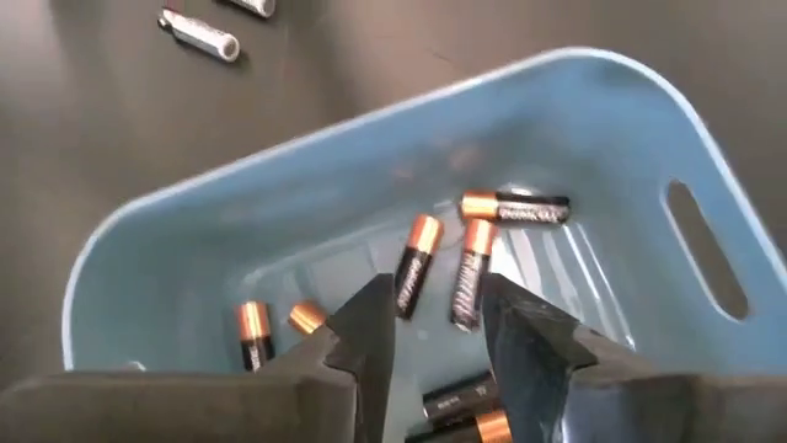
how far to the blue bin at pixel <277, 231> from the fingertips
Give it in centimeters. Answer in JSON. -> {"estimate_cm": 10.4}
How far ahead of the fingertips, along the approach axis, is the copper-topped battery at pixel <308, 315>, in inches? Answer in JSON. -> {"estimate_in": 2.4}
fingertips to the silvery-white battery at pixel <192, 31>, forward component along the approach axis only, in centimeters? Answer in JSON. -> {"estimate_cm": 16.7}
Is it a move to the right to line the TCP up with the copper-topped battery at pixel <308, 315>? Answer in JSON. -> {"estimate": false}
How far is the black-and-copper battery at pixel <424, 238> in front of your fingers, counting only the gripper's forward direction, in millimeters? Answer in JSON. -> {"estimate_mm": 76}
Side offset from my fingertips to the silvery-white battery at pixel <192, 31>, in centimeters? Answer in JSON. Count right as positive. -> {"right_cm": -13.4}
